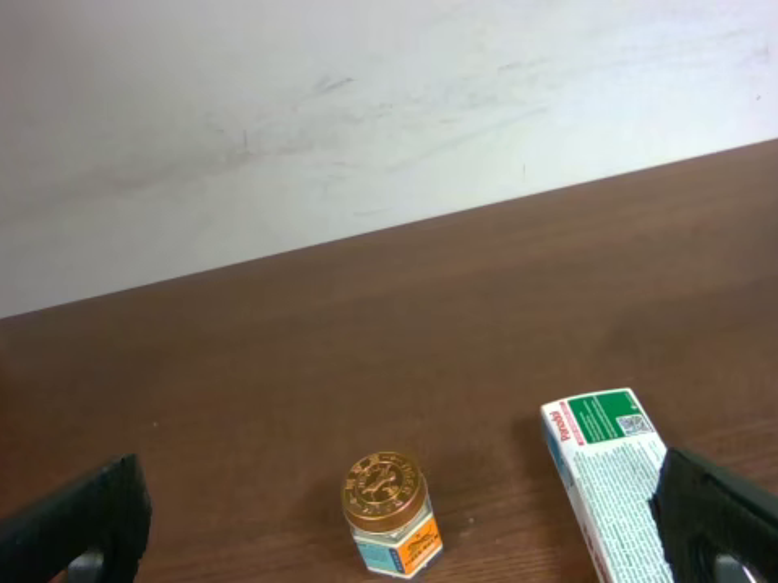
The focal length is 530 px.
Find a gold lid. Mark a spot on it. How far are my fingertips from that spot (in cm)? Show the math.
Where the fingertips would meet: pixel (401, 479), depth ≈ 9.5 cm
Gold lid: pixel (384, 485), depth ≈ 24.1 cm
Ahead = object depth − fingertip depth = 24.1 − 9.5 = 14.6 cm
Right of the fingertips ≈ -0.9 cm
Down from the fingertips ≈ 5.4 cm
Total distance = √(ahead² + right² + down²) = √(14.6² + (-0.9)² + 5.4²) = 15.6 cm
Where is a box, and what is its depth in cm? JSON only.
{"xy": [602, 436], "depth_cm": 26.7}
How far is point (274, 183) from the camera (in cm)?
60.7
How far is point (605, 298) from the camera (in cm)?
41.8
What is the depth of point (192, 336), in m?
0.517
